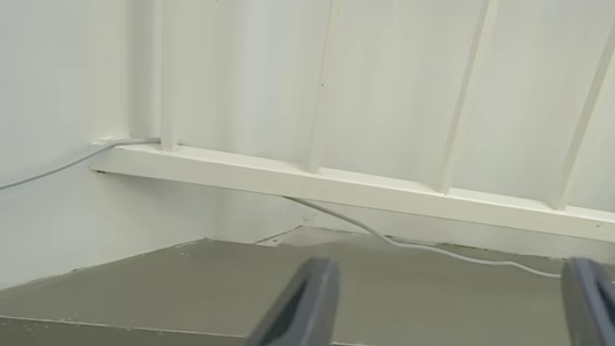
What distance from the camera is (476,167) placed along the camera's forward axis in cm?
98.9

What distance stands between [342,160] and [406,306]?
1.024ft

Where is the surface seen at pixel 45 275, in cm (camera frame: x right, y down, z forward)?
(-34.1, 13.9, 81.2)

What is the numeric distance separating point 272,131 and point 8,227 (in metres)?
0.389

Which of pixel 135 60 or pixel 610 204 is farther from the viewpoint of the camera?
pixel 610 204

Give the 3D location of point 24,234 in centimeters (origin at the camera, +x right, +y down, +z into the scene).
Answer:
(-34.3, 7.9, 76.8)

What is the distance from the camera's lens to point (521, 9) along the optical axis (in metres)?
0.887

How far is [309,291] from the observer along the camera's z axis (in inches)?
3.78

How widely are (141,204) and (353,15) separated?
43.4cm

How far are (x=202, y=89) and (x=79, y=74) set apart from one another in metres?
0.166

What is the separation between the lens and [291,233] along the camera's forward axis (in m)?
1.031

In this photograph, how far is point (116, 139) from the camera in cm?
79.4

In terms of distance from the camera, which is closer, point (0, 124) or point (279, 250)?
point (0, 124)

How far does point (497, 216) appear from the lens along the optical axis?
799 millimetres

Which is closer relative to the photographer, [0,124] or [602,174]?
[0,124]

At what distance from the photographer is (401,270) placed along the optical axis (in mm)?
937

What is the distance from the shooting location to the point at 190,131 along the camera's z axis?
0.867 meters

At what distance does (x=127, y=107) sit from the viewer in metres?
0.790

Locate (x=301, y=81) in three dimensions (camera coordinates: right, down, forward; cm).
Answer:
(-0.7, -14.6, 95.8)

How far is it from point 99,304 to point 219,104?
32.1cm

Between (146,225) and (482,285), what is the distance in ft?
1.771
